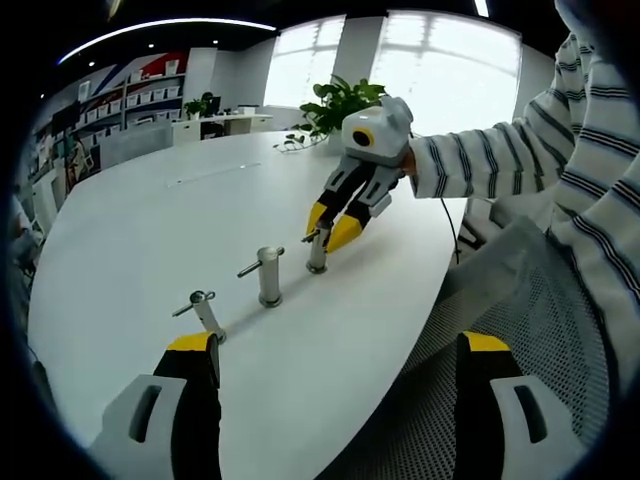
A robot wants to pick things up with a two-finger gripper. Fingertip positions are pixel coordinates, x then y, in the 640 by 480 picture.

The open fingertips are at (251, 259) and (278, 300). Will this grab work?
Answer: Yes

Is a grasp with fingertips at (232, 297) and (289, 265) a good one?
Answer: Yes

